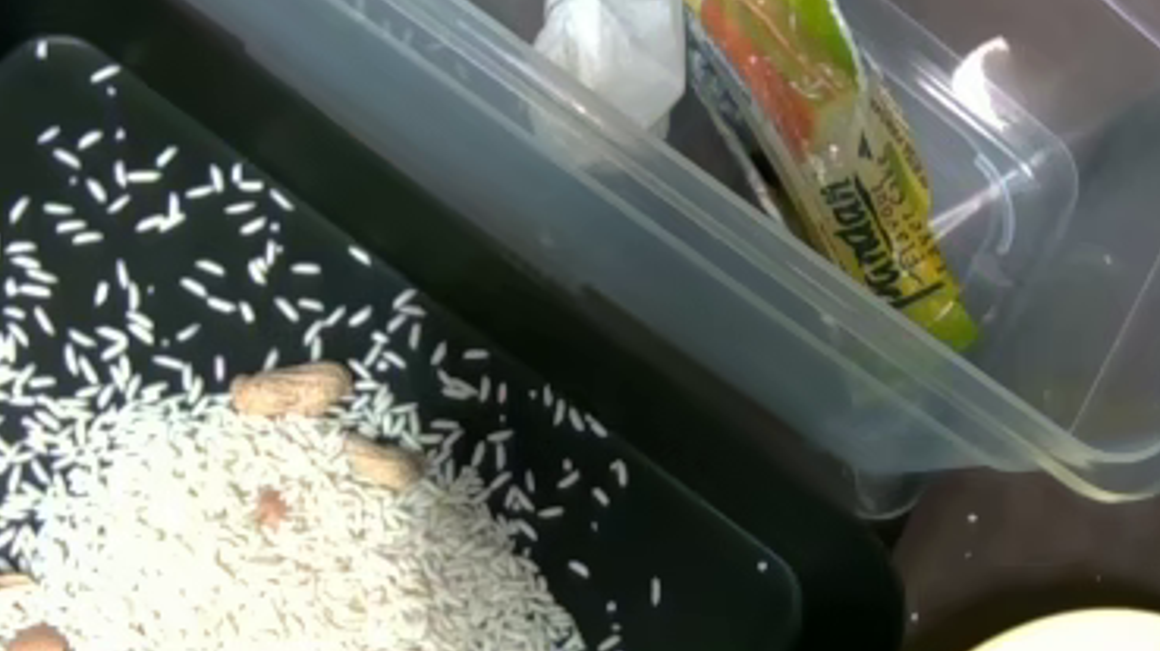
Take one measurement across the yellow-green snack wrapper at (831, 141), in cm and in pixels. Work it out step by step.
Physical span ≈ 3.8 cm
Edge pixels: (775, 170), (896, 110)
Apparent span = √((896 - 775)² + (170 - 110)²) = 135 px
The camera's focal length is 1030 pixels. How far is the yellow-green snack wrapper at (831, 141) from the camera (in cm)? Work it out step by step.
Distance = focal length · physical span / apparent span = 1030 · 3.8 / 135 = 29.0 cm
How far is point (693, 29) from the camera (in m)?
0.272
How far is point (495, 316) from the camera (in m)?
0.261
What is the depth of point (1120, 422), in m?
0.207
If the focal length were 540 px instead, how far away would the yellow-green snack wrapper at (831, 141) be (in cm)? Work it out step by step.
Distance = focal length · physical span / apparent span = 540 · 3.8 / 135 = 15.2 cm
